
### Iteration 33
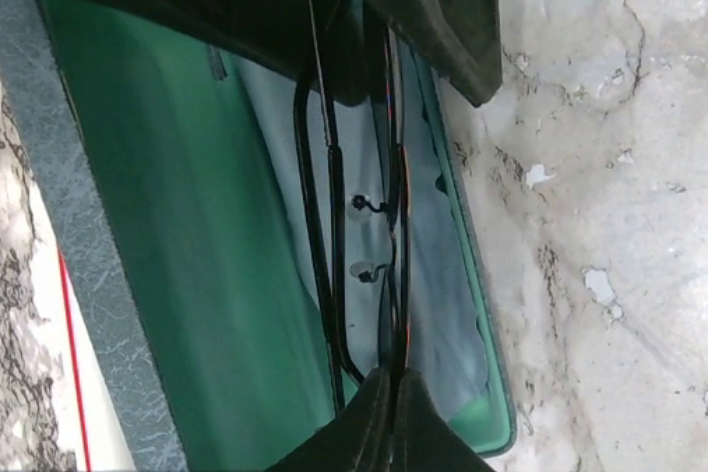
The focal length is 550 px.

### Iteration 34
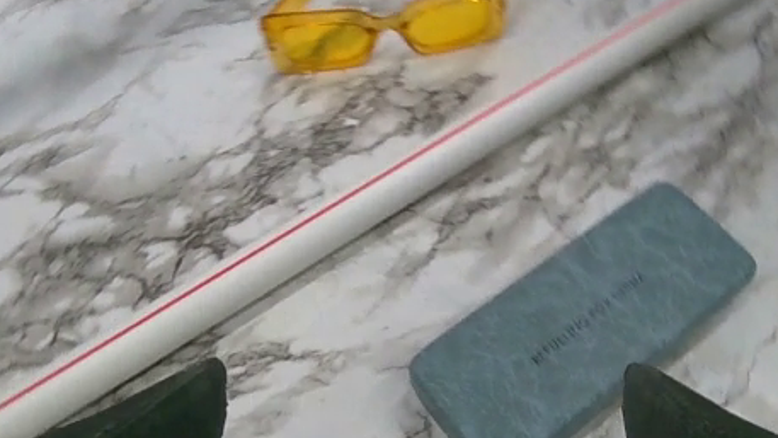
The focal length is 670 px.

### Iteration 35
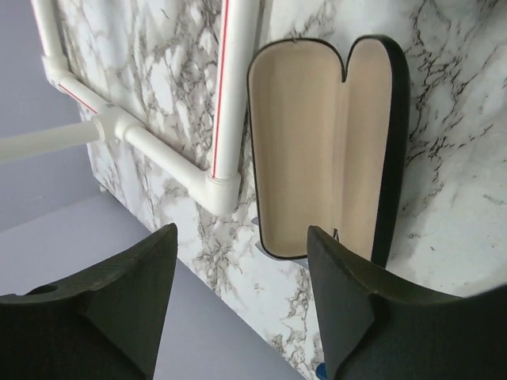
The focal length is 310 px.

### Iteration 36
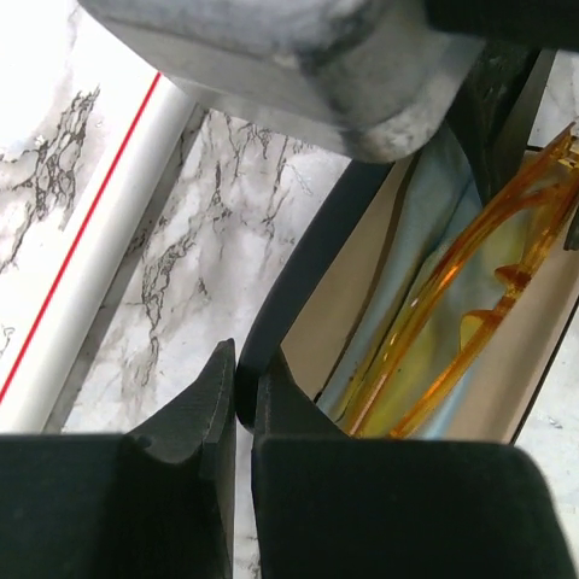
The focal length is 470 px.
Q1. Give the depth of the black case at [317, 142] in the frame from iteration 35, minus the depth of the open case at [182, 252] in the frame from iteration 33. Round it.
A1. 0.08 m

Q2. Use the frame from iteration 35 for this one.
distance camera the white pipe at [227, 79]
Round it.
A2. 0.23 m

